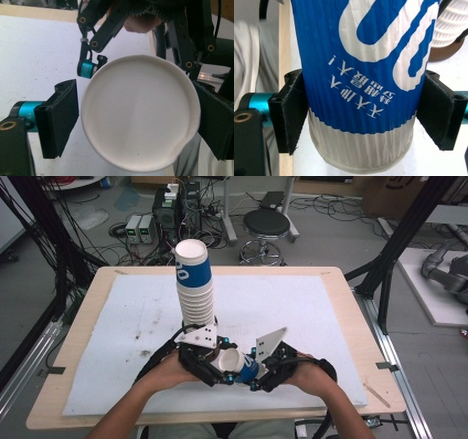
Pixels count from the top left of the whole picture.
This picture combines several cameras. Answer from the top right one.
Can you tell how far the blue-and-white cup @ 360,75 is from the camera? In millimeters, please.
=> 73
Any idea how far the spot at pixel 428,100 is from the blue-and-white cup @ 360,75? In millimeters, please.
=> 44
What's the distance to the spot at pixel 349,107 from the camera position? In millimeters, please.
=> 80
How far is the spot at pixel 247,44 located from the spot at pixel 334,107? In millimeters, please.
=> 292
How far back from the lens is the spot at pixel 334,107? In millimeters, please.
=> 82
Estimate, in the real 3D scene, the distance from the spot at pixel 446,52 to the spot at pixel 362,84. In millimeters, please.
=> 199
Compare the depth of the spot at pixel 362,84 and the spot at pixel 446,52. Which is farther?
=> spot at pixel 446,52
